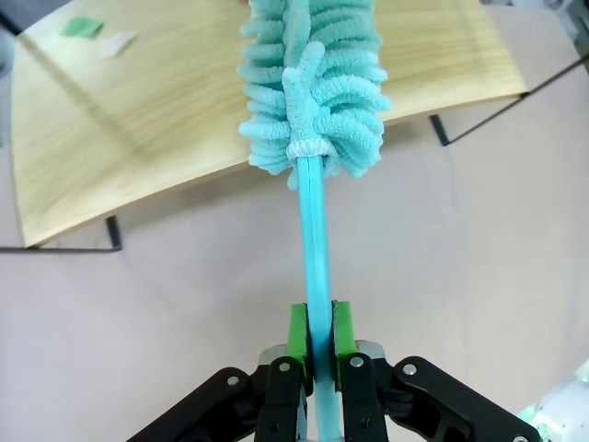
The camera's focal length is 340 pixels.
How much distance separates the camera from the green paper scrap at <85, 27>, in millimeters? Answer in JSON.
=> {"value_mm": 189}
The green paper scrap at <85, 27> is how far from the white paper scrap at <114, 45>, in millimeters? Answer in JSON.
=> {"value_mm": 43}
